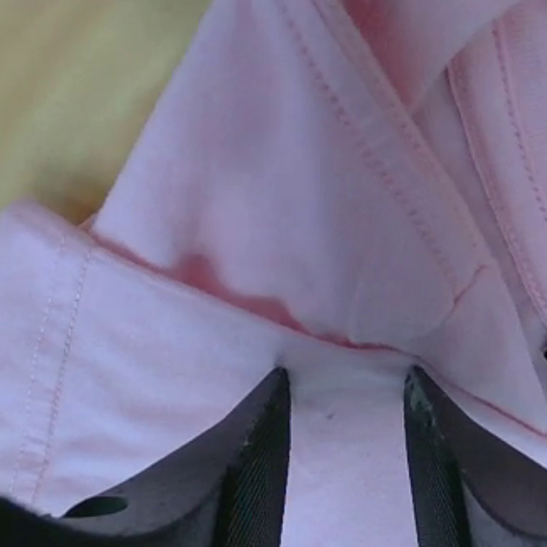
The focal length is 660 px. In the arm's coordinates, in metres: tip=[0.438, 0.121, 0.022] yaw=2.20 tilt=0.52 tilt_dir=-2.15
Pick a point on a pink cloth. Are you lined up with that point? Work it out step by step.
Pink cloth: pixel (362, 191)
Where the gripper would land: (350, 387)
Error right in the image ≈ 0.003 m
Error up in the image ≈ 0.046 m
Image right, in the arm's axes = (cos(yaw), sin(yaw)) = (cos(2.20), sin(2.20)) = (-0.589, 0.808)
Image up, in the arm's axes = (-sin(yaw), cos(yaw)) = (-0.808, -0.589)
Move = error right × image right + error up × image up = 0.003 × (-0.589, 0.808) + 0.046 × (-0.808, -0.589) = (-0.039, -0.025) m
Target = tip + move = (0.438, 0.121) + (-0.039, -0.025) = (0.399, 0.096) m
Distance to move = √((-0.039)² + (-0.025)²) = 0.046 m
Lined up (within 0.02 m)? 0.046 ≥ 0.02, so no
